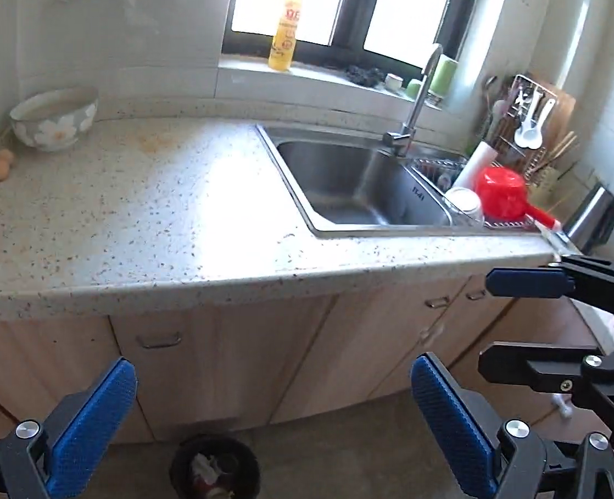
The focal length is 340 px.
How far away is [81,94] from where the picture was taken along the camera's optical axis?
0.565 metres

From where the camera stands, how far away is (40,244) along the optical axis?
13.75 inches

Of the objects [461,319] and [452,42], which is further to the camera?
[452,42]

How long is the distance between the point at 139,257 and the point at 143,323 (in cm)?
9.8

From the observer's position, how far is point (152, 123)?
2.211ft

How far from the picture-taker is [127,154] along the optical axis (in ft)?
1.824

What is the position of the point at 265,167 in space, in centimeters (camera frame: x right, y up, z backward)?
(-7.6, 15.5, -62.6)

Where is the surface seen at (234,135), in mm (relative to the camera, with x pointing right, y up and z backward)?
(-154, 254, -708)

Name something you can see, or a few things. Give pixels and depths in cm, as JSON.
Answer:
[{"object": "bin", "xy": [216, 468], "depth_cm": 73.6}, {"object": "counter", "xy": [144, 220], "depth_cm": 43.8}, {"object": "cabinet", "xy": [221, 357], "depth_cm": 54.0}]

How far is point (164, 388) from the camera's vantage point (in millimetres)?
559

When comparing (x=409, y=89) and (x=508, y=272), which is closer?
(x=508, y=272)

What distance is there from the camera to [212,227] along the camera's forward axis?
1.516 ft

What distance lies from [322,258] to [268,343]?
19.1 cm

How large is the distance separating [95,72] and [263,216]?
1.763 ft

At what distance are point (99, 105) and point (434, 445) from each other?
1480mm

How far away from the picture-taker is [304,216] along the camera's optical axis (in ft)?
1.750

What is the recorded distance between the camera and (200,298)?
1.289 feet

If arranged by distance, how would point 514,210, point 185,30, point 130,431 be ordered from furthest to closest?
point 514,210
point 130,431
point 185,30
